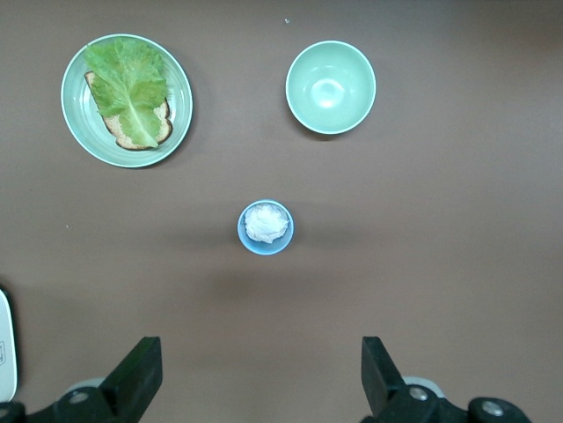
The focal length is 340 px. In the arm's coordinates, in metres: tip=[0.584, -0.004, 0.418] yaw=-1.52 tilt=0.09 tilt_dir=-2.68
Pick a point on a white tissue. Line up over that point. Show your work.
White tissue: at (266, 220)
Going straight down, the gripper lands at: (268, 216)
Offset right in the picture ≈ -0.003 m
Offset up in the picture ≈ -0.006 m
Picture right, in the arm's axes = (cos(yaw), sin(yaw)) = (cos(-1.52), sin(-1.52)) = (0.051, -0.999)
Picture up, in the arm's axes = (-sin(yaw), cos(yaw)) = (0.999, 0.051)
Move = offset right · picture right + offset up · picture up = -0.003 · (0.051, -0.999) + (-0.006) · (0.999, 0.051) = (-0.006, 0.003) m
Target = tip + move = (0.584, -0.004) + (-0.006, 0.003) = (0.578, -0.001) m
Length of the move = √((-0.006)² + 0.003²) = 0.007 m
Lined up before the move (within 0.02 m)? 0.007 < 0.02, so yes
